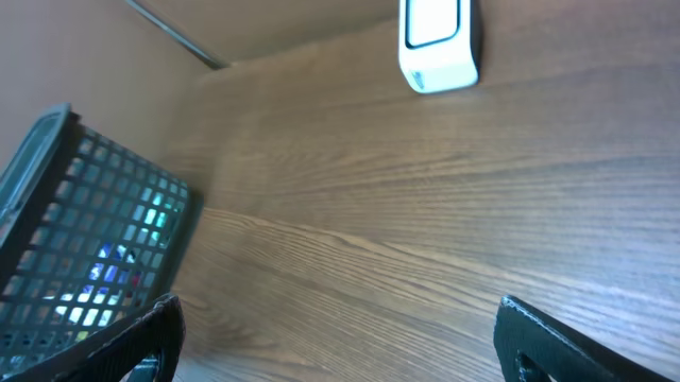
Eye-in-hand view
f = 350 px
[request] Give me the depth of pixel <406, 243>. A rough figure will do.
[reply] Roughly 40 cm from the viewpoint.
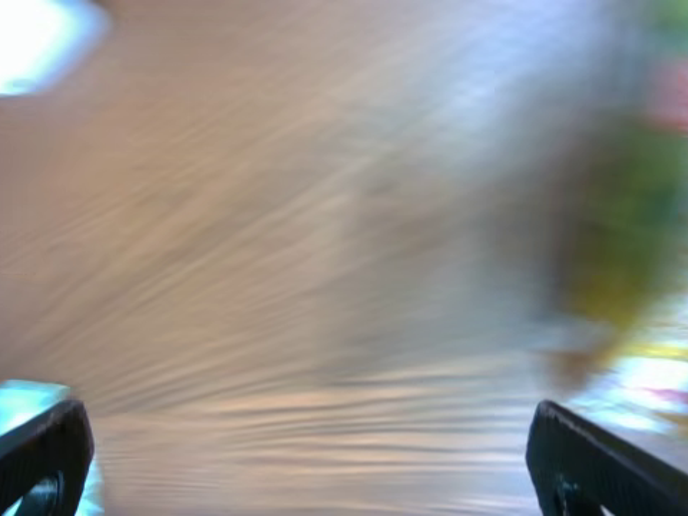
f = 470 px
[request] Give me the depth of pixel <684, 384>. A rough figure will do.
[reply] Roughly 17 cm from the viewpoint.
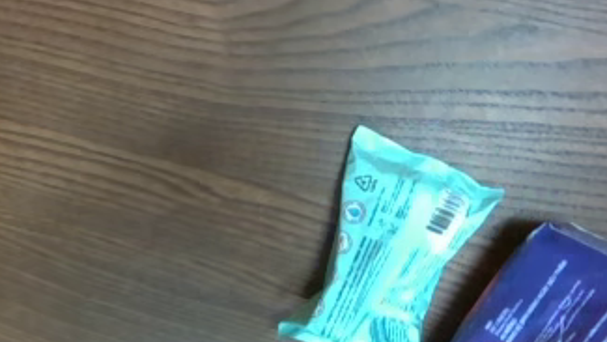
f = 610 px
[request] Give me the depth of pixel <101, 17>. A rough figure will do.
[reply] Roughly 36 cm from the viewpoint.
